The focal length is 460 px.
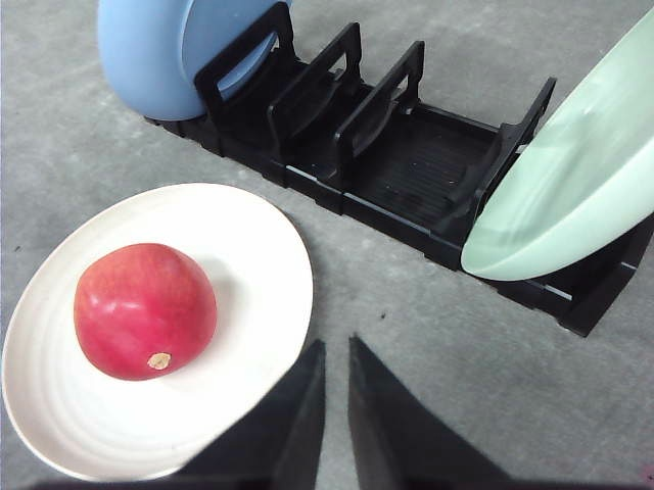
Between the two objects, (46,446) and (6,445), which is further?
(6,445)

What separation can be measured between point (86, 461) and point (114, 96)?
0.341m

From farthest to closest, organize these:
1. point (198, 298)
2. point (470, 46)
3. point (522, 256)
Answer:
point (470, 46) → point (198, 298) → point (522, 256)

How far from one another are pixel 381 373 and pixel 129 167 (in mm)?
365

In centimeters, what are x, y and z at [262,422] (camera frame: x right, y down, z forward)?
(-1.3, 3.2, 8.2)

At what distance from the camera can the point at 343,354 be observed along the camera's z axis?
0.286 meters

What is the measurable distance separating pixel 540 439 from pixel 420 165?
197mm

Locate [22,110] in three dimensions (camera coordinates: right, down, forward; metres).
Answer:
(-0.315, -0.134, 0.466)

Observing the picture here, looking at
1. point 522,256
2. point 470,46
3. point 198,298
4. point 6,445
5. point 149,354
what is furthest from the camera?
point 470,46

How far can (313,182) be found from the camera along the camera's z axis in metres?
0.336

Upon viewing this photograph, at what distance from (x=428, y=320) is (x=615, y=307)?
4.33 inches

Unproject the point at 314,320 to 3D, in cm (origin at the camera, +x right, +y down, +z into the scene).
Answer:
(-1.4, 5.0, 30.2)

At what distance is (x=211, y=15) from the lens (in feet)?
0.987

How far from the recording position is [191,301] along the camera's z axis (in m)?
0.260

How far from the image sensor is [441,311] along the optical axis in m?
0.291

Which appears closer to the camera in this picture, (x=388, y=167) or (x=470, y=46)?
(x=388, y=167)

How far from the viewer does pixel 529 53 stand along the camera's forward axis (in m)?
0.408

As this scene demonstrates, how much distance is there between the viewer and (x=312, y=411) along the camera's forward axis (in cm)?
9.1

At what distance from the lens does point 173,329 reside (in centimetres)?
25.0

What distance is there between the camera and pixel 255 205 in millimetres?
331

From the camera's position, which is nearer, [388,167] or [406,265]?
[406,265]

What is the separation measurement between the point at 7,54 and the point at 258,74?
0.346 metres

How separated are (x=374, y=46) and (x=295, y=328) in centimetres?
29.5
